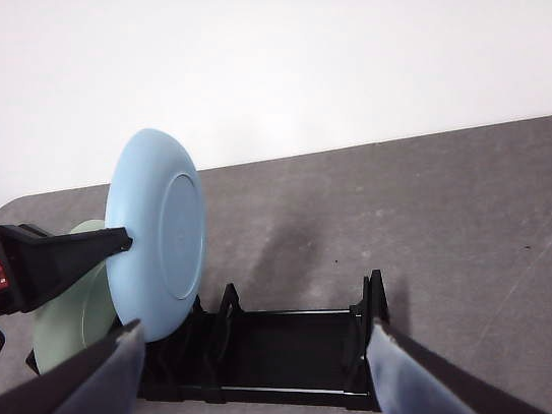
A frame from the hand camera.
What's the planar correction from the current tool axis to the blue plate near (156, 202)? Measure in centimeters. 8.3 cm to the left and 3.3 cm down
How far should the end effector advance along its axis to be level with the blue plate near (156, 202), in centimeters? around 24.6 cm
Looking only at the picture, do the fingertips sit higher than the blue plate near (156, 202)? no
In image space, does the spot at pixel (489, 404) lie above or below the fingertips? below
